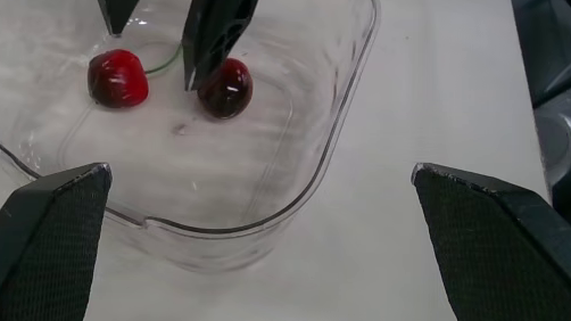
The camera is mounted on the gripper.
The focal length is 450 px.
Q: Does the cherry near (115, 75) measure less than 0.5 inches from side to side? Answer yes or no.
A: no
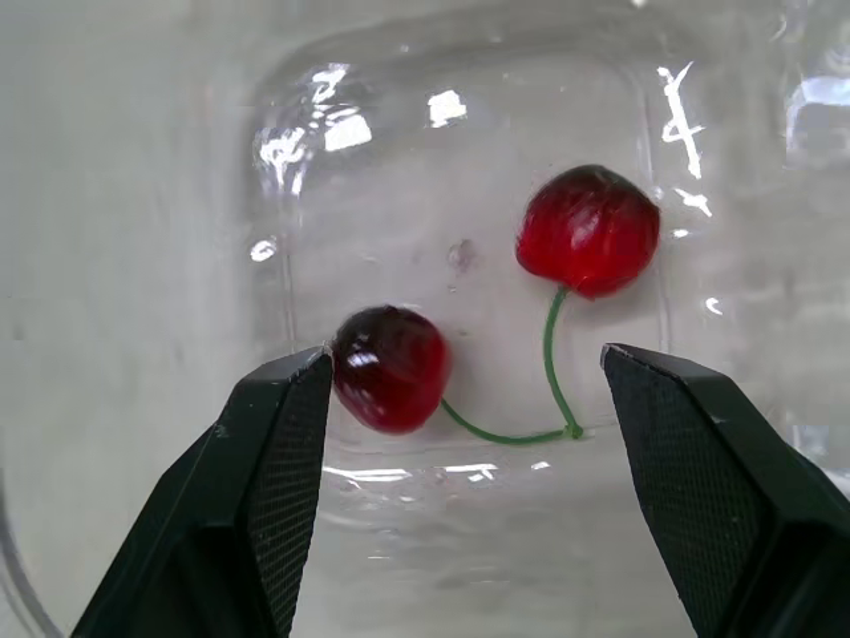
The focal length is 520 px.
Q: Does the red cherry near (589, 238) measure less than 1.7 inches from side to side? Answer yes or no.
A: yes
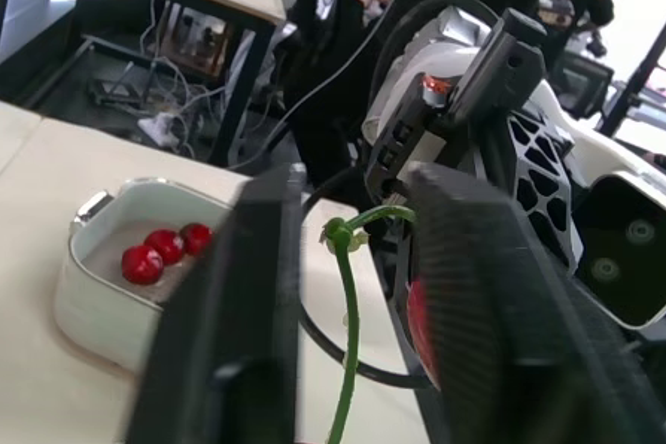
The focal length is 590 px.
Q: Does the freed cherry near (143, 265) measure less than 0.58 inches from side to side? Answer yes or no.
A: no
